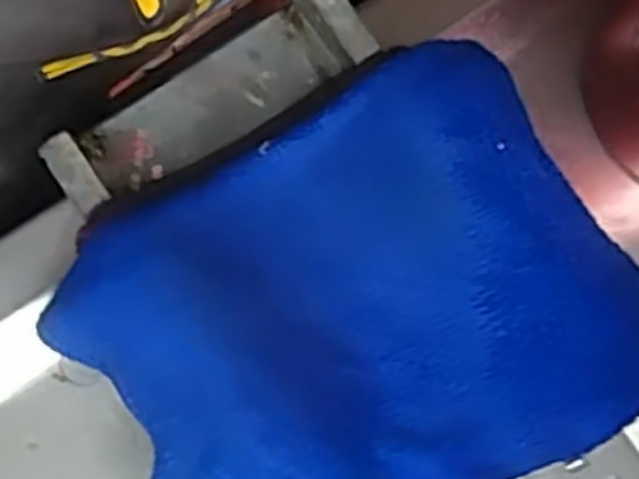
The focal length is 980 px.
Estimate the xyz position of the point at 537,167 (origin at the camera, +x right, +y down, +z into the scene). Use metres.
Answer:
(0.063, -0.021, 0.284)

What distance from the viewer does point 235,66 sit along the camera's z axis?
1.027 feet

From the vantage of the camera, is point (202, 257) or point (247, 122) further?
point (247, 122)

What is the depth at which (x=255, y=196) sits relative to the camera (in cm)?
28.3

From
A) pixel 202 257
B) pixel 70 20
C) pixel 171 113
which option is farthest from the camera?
pixel 171 113

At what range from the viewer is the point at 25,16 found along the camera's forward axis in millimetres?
213

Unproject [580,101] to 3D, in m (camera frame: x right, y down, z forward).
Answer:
(0.089, -0.047, 0.338)

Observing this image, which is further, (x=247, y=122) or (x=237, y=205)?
(x=247, y=122)

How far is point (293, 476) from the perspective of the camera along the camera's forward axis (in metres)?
0.259

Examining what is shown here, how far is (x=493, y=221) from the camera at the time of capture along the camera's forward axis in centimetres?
27.6

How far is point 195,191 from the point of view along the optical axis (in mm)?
281

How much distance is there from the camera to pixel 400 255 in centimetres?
27.9

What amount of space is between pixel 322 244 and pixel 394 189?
2.6 cm

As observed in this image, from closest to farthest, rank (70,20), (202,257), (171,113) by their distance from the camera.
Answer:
1. (70,20)
2. (202,257)
3. (171,113)

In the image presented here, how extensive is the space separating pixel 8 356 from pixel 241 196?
0.315ft

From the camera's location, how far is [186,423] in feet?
0.849

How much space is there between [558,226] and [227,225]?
0.094m

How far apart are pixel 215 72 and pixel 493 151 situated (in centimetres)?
9.4

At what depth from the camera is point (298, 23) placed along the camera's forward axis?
315mm

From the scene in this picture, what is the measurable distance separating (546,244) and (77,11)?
14.2cm

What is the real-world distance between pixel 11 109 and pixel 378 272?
0.364ft

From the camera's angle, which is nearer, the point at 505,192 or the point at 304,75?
the point at 505,192

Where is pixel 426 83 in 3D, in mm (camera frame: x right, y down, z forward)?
(30, -45, 281)
